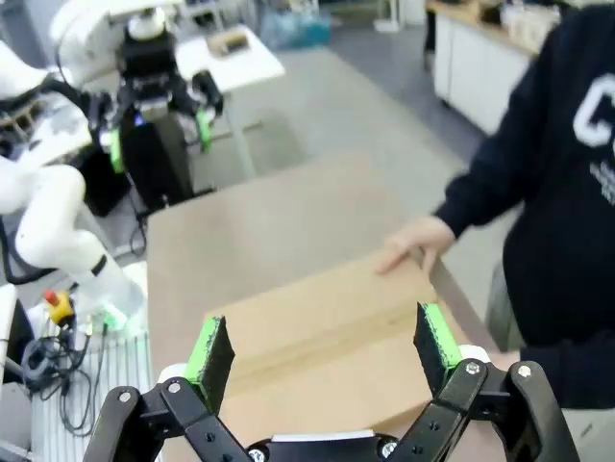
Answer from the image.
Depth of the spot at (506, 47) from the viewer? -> The depth is 63.4 in.
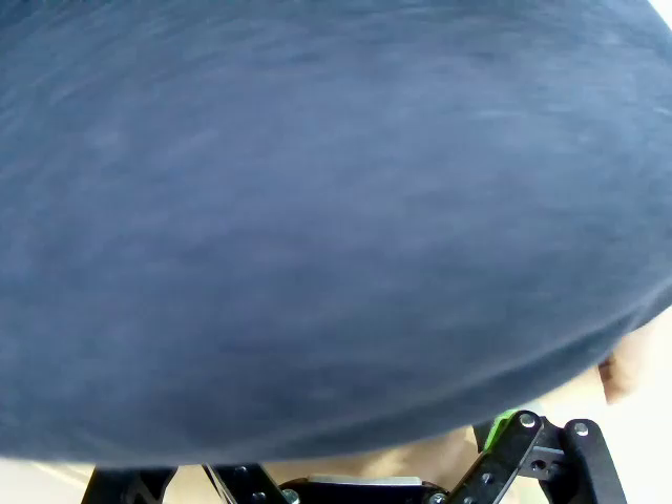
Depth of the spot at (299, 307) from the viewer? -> The depth is 3.3 in.
